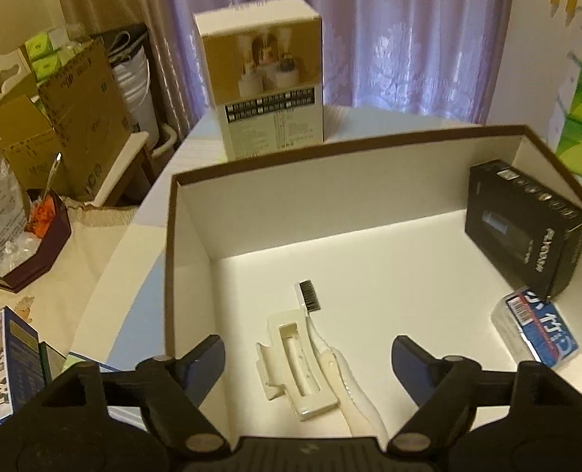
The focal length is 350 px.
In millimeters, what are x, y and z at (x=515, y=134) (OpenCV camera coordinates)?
(221, -105, 292)

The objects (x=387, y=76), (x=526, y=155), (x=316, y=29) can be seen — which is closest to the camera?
(x=526, y=155)

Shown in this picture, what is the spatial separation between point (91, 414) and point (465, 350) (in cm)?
29.4

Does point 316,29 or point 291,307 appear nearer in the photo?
point 291,307

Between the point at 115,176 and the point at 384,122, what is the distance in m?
0.892

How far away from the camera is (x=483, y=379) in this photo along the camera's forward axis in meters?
0.081

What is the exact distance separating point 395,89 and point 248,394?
1.329 m

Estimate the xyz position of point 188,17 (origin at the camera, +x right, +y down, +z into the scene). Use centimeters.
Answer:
(-41.5, -87.0, 117.3)

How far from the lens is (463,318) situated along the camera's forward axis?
0.292 m

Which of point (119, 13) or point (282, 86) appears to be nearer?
point (282, 86)

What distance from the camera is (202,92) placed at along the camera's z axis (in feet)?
4.632

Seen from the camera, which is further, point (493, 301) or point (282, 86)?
point (282, 86)

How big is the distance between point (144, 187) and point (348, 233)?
3.781ft

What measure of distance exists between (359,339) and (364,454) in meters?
0.245

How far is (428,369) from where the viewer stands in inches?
4.12

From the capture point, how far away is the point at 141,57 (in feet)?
3.748

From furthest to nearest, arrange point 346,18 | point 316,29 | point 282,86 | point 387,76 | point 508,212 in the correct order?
point 387,76
point 346,18
point 282,86
point 316,29
point 508,212

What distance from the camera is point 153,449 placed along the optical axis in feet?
0.176

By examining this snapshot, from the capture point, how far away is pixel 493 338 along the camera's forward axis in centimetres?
27.4

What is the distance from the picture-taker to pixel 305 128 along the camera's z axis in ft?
1.466

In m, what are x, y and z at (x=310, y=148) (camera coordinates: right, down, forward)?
(0.015, -0.070, 0.277)

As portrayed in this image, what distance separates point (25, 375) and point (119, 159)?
0.882 m

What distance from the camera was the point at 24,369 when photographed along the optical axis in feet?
1.256
